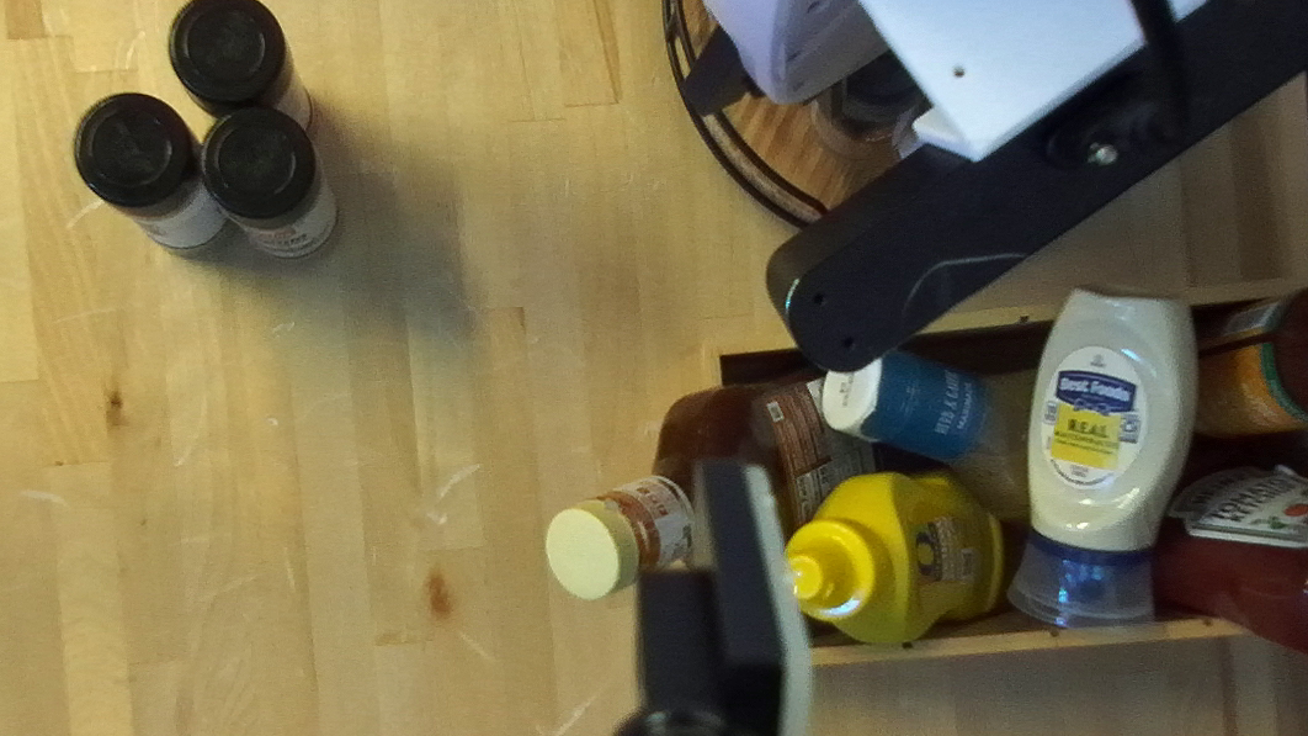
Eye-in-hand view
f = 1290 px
The mayonnaise bottle at column 1116, row 365 — real length in inches? Roughly is fine.

5 inches

